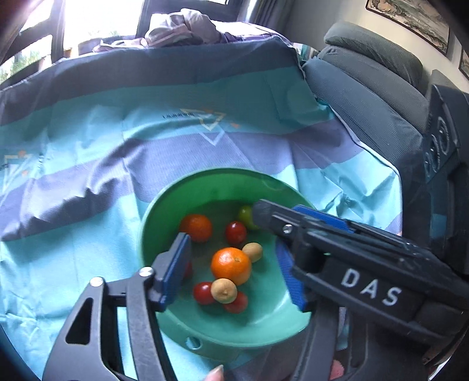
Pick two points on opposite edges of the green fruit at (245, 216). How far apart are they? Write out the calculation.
Real span ≈ 3.3 cm
Edge pixels: (242, 206), (250, 229)
Span in the image = √((250 - 242)² + (229 - 206)²) = 24 px
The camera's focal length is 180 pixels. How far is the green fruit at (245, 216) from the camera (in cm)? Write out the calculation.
Distance from the camera = focal length · real span / span in the image = 180 · 3.3 / 24 = 24.8 cm
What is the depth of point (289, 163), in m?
0.396
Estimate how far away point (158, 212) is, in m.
0.173
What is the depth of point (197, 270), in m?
0.200
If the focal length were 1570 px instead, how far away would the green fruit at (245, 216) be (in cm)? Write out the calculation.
Distance from the camera = focal length · real span / span in the image = 1570 · 3.3 / 24 = 215.9 cm
